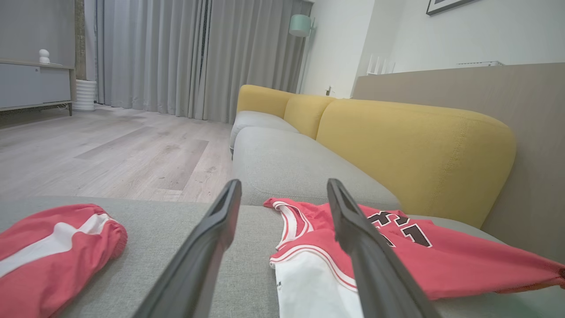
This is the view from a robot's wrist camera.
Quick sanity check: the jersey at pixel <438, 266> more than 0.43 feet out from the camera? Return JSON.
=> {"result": true}
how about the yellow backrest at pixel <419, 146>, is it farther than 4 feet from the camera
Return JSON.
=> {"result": false}
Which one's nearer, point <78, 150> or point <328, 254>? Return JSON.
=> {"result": "point <328, 254>"}
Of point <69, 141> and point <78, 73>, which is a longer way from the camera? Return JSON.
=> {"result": "point <78, 73>"}
